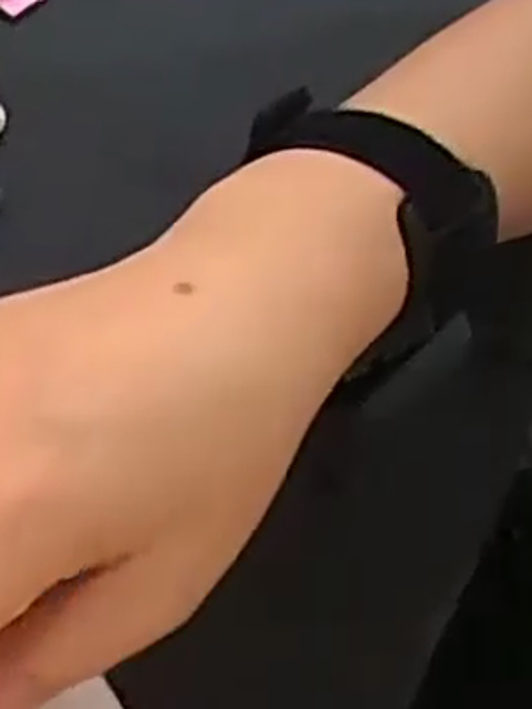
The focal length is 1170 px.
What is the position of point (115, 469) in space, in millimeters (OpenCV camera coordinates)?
(-29, 22, 227)

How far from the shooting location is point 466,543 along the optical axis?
36.8cm

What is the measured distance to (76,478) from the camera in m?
0.222

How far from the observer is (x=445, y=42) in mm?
338

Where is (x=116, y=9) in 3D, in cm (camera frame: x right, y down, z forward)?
(-5.8, -13.5, 44.4)

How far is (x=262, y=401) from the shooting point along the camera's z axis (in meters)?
0.247

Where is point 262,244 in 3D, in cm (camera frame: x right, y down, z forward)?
(-0.1, -2.5, 26.2)

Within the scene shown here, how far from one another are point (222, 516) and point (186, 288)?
4.8cm

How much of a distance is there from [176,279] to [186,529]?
0.053m

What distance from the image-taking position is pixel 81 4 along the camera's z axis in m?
0.438

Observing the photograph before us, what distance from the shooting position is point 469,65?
33.6 centimetres

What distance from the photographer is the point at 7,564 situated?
215 mm

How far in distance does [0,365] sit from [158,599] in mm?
58

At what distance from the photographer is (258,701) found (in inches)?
13.22

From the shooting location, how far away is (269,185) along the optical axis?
276 millimetres
